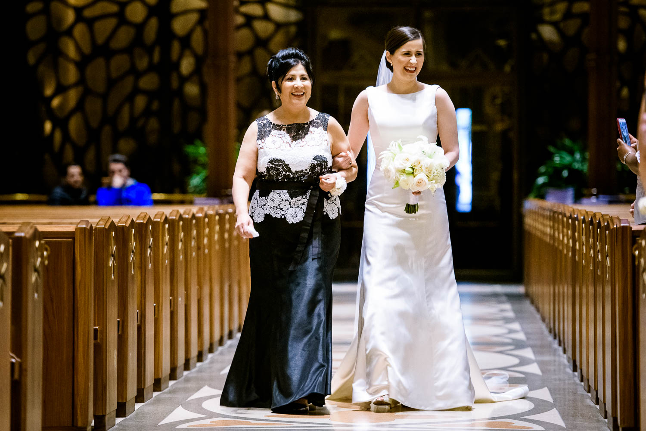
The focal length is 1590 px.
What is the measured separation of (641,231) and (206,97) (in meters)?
15.1

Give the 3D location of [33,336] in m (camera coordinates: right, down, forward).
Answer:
(-1.02, 0.43, 5.58)

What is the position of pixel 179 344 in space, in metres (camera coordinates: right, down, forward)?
(-0.87, 0.78, 9.63)

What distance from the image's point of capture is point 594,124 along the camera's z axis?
17831 mm

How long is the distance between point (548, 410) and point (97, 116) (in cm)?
1441

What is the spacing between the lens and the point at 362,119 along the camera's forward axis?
791 centimetres

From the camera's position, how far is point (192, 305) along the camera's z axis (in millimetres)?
10273

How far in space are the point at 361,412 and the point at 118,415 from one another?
1169 millimetres

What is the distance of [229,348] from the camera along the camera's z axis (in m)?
11.8

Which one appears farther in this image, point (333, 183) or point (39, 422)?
point (333, 183)

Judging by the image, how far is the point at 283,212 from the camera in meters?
7.54

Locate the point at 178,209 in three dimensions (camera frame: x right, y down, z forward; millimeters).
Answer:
(-970, -40, 10611)

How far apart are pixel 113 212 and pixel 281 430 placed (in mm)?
4814

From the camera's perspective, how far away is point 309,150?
7.55 meters

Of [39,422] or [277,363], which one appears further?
[277,363]

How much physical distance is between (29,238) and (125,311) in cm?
221

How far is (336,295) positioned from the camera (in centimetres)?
1836

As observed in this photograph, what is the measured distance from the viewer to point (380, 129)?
7737mm

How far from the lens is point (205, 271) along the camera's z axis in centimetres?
1106

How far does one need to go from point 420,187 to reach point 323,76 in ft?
46.8

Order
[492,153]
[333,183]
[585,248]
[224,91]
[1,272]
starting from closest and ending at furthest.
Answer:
[1,272]
[333,183]
[585,248]
[224,91]
[492,153]

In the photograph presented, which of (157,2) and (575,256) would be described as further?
(157,2)

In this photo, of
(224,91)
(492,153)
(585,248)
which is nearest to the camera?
(585,248)
